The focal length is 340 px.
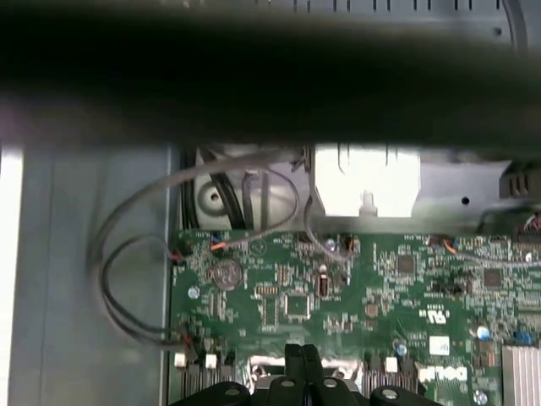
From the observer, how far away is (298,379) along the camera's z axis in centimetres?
10.7

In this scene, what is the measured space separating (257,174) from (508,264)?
0.606 ft

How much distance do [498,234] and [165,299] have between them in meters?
0.24

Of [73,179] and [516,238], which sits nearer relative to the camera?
[73,179]

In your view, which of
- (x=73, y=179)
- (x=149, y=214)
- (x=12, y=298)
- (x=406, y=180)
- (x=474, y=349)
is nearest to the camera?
(x=12, y=298)

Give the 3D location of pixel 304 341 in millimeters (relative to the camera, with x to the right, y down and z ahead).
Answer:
(23, 92, 228)

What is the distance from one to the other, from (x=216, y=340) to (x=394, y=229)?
0.481ft

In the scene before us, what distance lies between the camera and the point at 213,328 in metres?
0.23

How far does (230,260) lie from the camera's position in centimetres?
22.8

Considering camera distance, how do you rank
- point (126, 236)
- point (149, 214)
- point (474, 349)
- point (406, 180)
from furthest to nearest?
point (474, 349)
point (149, 214)
point (126, 236)
point (406, 180)

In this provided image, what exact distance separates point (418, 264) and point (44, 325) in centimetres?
21.2

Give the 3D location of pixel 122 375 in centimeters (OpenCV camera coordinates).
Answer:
(-7.7, 8.8, 17.2)

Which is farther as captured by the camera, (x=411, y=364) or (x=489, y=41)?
(x=411, y=364)

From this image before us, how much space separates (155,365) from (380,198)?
17.6 cm

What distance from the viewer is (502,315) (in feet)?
0.73

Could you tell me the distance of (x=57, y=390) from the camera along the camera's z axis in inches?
4.76

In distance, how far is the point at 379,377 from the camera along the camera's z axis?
0.22 metres

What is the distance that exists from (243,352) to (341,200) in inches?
5.47

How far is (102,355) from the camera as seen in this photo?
0.15 metres

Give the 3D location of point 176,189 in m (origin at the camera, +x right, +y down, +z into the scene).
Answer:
(-0.070, -0.013, 0.246)

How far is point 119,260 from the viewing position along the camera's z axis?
0.547ft

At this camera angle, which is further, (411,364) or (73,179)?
(411,364)

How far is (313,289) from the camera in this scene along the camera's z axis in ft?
0.75
